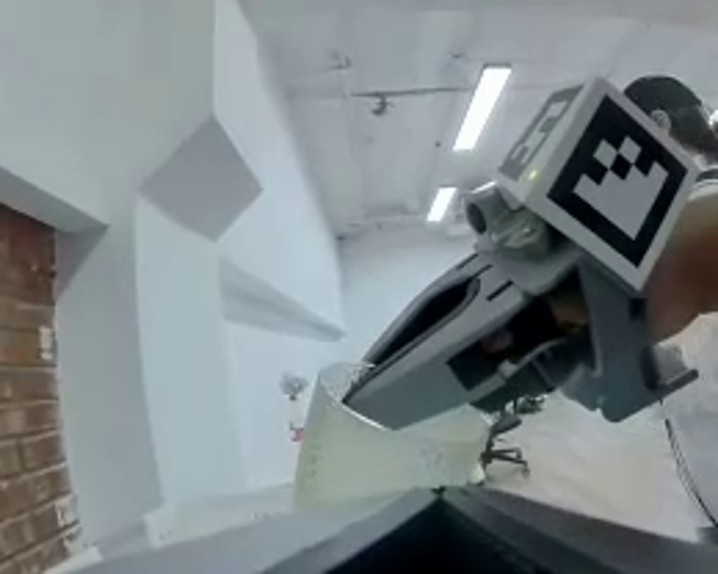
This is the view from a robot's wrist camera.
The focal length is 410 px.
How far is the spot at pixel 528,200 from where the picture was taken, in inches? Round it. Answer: About 6 inches.
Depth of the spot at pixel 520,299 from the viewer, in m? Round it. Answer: Roughly 0.16 metres.
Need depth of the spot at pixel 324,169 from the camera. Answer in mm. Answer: Around 3954 millimetres.
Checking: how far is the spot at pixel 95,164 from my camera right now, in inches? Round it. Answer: Around 29 inches.
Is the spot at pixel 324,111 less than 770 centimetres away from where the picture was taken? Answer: yes
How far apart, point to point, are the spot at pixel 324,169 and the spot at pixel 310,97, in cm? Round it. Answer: Somewhere around 103 centimetres.
